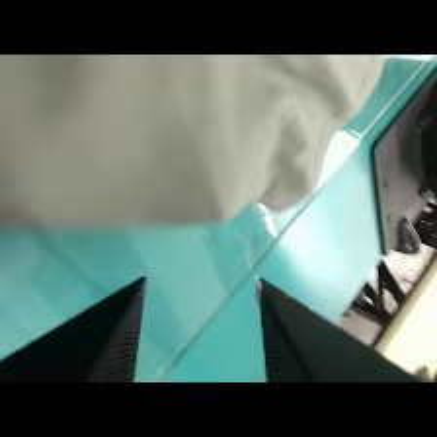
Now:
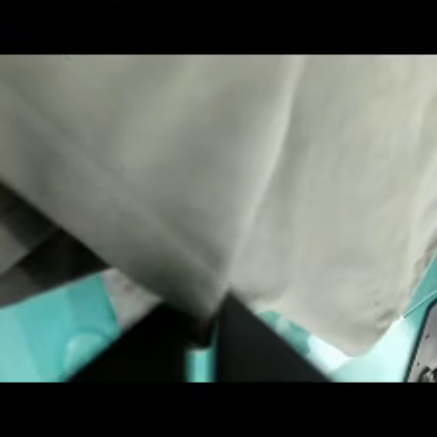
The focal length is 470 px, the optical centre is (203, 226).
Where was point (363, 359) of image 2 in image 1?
[317, 247]
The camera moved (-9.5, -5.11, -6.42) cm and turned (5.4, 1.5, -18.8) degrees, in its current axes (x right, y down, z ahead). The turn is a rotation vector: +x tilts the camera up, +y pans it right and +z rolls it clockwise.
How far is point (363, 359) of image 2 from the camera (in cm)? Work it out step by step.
Match in image 1: (317, 247)
Lens distortion: small
With the camera's turn undone = (317, 247) rotated by (-5.4, -1.5, 18.8) degrees = (285, 325)
Parallax in x = 285 − 363 = -78 px
Pixels from centre = 285 − 203 = 82 px
Depth = (focal length × move right − pixels from centre × move ahead) / parallax = (470 × (-9.5) − 82 × (-6.42)) / (-78) = (-4465 − (-526.44)) / (-78) = -3938.56 / (-78) = 50.5 cm
